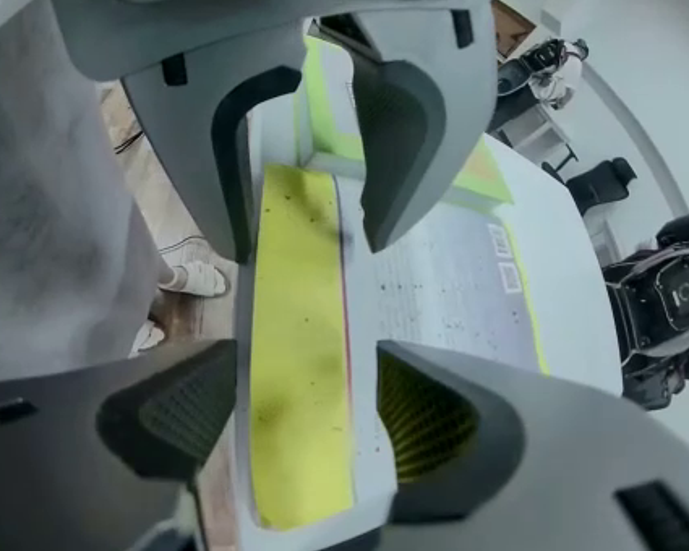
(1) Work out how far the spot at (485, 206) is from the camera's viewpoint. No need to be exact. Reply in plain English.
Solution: Depth: 211 millimetres.
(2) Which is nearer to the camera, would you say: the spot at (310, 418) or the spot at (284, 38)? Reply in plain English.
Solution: Should be the spot at (284, 38).
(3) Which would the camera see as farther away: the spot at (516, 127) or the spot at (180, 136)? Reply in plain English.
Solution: The spot at (516, 127) sits farther back.
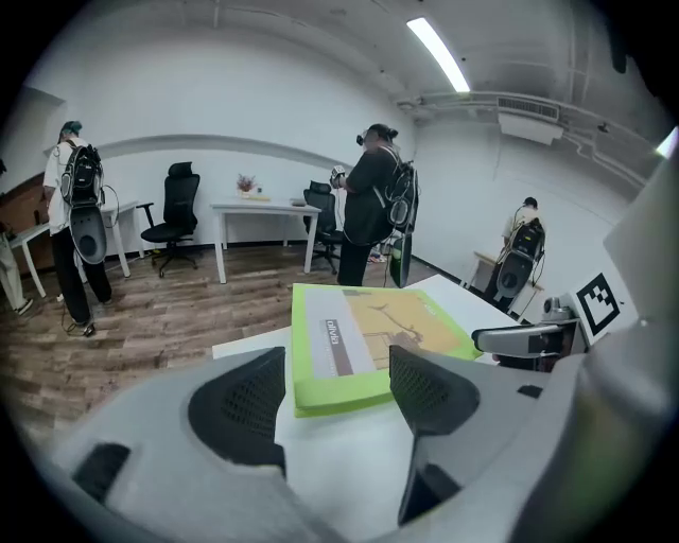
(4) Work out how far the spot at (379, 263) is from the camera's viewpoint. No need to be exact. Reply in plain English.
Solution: Depth: 2689 millimetres.
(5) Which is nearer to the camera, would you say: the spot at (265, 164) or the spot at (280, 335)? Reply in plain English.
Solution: Should be the spot at (280, 335).
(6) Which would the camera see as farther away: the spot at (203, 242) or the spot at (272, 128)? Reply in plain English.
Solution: The spot at (203, 242) sits farther back.
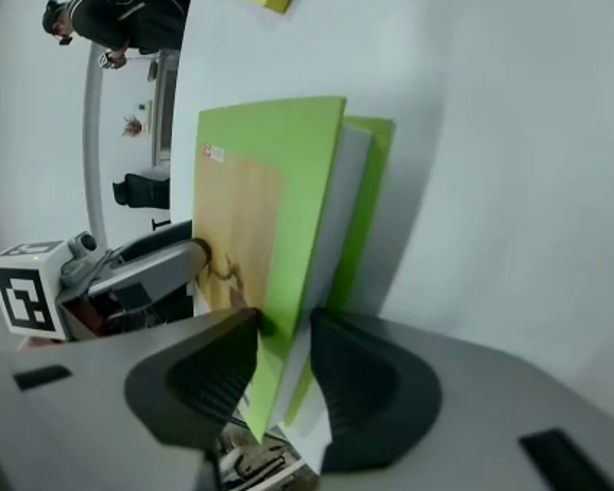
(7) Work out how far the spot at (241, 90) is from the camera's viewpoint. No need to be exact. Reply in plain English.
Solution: Depth: 150 millimetres.
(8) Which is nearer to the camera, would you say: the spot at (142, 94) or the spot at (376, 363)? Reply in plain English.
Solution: Should be the spot at (376, 363).
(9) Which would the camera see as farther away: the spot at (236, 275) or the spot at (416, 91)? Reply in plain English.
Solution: The spot at (236, 275) sits farther back.
